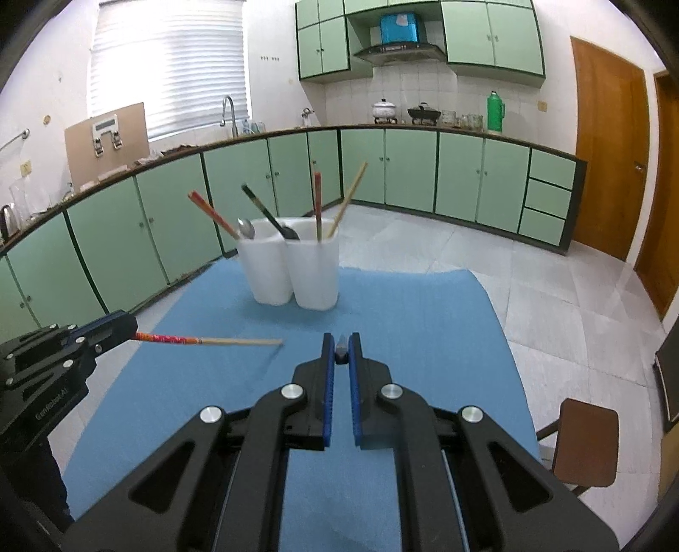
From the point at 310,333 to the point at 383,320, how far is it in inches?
4.22

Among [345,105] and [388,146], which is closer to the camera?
[388,146]

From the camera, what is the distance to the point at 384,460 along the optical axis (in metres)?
0.205

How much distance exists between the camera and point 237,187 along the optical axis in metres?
1.520

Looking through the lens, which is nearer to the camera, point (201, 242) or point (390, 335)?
point (390, 335)

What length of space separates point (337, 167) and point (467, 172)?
120.0cm

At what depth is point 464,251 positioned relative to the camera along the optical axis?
1.592 m

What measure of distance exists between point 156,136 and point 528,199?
2.765 metres

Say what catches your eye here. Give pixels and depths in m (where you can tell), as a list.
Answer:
- brown chair [587, 442]
- mat-covered table [425, 323]: 0.366 m
- black chopstick [340, 351]

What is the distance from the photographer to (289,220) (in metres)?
0.394

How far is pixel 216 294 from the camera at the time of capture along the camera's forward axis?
0.450 metres

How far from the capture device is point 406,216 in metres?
2.148

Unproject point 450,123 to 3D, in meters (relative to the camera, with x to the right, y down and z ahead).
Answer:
(0.859, -1.214, 1.662)

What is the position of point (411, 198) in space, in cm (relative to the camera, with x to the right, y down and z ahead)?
(60.1, -68.6, 211.1)

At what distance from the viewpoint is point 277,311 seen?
1.329 ft

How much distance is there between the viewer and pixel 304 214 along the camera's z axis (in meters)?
2.134

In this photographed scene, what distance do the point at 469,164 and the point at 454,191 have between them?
0.262 metres

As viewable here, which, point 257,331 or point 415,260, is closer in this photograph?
point 257,331
